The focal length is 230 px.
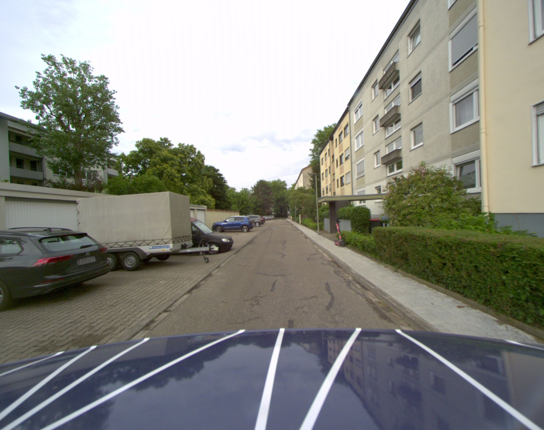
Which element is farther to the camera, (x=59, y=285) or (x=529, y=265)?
(x=59, y=285)

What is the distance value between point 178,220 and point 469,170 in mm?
13652

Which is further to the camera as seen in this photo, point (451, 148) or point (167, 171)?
point (167, 171)

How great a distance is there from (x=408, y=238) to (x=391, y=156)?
11658mm

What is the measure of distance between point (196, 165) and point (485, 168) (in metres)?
35.3

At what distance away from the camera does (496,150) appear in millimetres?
5634

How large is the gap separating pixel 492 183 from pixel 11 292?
1092cm

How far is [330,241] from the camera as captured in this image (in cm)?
1276

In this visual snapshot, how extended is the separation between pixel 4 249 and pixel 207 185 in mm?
33369

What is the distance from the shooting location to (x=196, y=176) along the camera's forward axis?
120ft

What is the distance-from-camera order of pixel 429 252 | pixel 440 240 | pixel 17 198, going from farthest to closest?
1. pixel 17 198
2. pixel 440 240
3. pixel 429 252

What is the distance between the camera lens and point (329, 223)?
649 inches

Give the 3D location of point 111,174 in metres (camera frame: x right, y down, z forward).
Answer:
(-27.68, -7.04, 40.58)

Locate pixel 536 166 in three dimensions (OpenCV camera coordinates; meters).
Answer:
(5.88, -1.08, 4.73)

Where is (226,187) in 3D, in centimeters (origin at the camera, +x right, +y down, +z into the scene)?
(-881, -533, 4439)

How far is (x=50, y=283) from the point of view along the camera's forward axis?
4.46 metres

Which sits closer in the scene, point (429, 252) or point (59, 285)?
point (429, 252)

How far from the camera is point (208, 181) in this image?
3798cm

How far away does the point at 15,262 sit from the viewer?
14.5 feet

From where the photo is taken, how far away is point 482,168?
5.93m

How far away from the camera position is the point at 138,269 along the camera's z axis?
23.9 feet

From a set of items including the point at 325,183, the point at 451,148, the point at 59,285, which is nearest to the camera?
the point at 59,285

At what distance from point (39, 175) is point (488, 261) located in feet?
134
